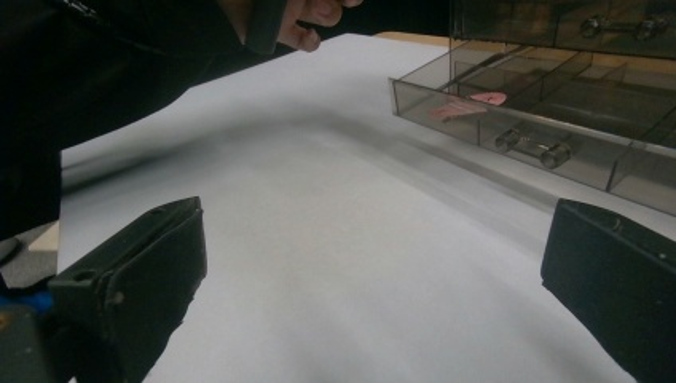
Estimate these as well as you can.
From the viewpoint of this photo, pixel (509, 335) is 0.150 meters away.
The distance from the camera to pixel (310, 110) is 0.385 meters.
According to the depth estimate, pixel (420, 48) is 0.497 meters from the camera.
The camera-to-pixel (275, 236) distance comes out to 0.229 meters.
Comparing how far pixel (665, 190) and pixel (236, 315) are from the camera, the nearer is pixel (665, 190).
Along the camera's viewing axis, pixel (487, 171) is 0.246 meters out.
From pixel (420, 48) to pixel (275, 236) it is 0.391 meters.
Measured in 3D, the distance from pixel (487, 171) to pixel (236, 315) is 0.189 meters.
